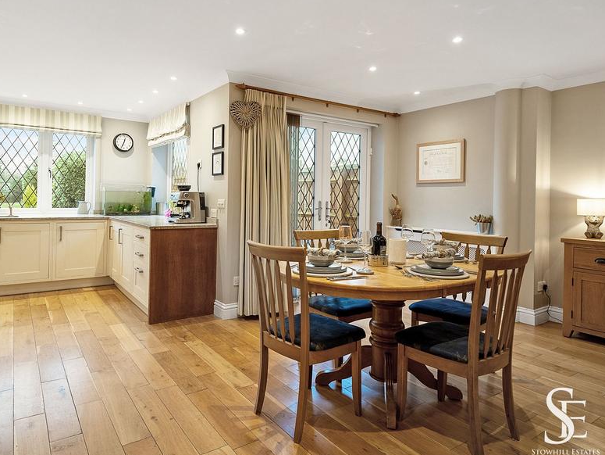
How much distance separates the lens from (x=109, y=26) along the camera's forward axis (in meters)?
2.62

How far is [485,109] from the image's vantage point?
4.47 meters

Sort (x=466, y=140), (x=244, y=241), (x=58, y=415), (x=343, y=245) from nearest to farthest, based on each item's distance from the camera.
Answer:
(x=58, y=415) < (x=343, y=245) < (x=244, y=241) < (x=466, y=140)

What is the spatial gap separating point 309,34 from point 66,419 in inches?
112

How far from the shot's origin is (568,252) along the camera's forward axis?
12.5ft

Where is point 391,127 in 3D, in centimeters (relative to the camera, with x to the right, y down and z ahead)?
(113, -131, 521)

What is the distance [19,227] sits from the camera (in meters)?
4.30

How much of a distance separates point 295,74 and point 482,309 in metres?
2.58

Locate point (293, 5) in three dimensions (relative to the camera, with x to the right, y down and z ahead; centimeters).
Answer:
(-6, -138, 239)

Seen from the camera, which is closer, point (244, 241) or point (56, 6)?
point (56, 6)

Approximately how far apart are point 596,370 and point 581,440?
3.81 feet

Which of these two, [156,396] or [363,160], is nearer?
[156,396]

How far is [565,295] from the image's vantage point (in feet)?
12.7

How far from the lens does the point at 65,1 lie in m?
2.25

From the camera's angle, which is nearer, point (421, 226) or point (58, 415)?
point (58, 415)

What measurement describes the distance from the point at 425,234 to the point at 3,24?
10.5ft

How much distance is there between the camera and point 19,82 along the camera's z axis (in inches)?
151

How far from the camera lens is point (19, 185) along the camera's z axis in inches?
190

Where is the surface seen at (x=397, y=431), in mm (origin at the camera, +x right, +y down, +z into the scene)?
(473, 1027, 2146)

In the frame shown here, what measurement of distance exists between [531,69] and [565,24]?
1.00 m

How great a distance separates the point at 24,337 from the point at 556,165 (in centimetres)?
518

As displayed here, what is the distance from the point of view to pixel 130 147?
5592 millimetres

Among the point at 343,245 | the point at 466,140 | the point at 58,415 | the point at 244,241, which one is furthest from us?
the point at 466,140
